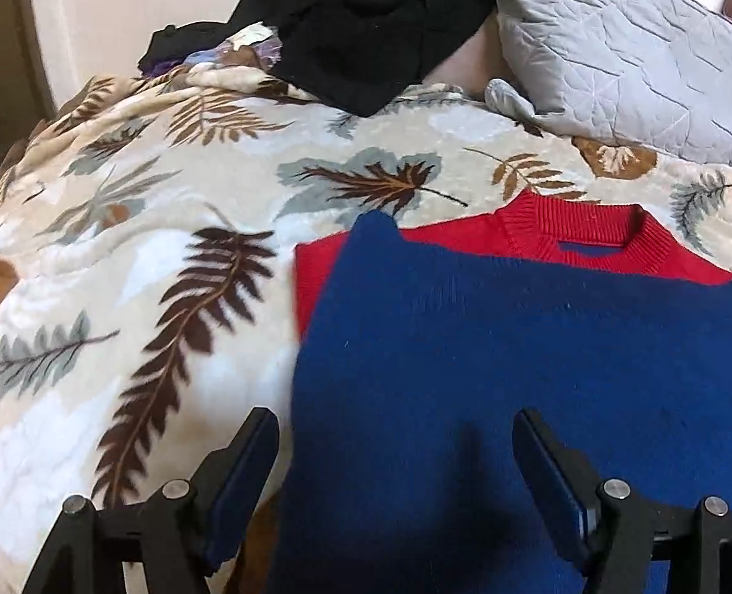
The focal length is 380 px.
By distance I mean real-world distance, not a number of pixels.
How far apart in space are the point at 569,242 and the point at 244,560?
0.286 meters

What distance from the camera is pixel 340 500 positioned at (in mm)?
120

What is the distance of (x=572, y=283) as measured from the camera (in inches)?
8.07

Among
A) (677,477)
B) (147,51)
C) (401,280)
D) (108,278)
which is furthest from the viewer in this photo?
(147,51)

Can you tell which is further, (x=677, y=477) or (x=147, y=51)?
(x=147, y=51)

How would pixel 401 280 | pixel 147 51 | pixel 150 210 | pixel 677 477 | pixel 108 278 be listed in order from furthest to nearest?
pixel 147 51
pixel 150 210
pixel 108 278
pixel 401 280
pixel 677 477

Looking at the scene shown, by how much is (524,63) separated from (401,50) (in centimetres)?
16.2

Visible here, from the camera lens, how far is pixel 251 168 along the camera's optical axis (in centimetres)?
32.0

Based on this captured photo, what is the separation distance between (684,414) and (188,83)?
61.9 cm

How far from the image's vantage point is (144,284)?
208 mm

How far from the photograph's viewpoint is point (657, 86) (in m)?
0.333

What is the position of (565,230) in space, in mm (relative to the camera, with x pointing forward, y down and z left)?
(260, -53, -152)

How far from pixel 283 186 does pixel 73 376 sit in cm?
21.1

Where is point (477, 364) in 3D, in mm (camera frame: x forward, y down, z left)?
(160, 30, -49)

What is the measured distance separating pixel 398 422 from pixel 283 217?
7.00 inches

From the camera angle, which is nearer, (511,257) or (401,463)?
(401,463)

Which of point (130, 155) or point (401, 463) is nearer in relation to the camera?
point (401, 463)

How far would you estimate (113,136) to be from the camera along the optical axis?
1.336 ft

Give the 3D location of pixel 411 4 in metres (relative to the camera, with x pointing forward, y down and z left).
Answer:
(0.408, -0.404, -0.053)

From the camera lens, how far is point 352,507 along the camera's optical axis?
11.8 cm

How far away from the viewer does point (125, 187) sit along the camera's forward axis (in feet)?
1.012

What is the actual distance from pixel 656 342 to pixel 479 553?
0.152m

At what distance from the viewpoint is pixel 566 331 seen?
17.3 centimetres
